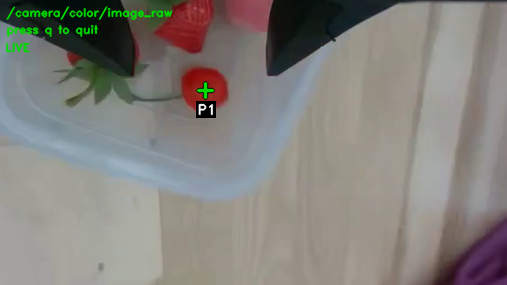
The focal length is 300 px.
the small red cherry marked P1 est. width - 25mm
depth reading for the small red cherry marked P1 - 155mm
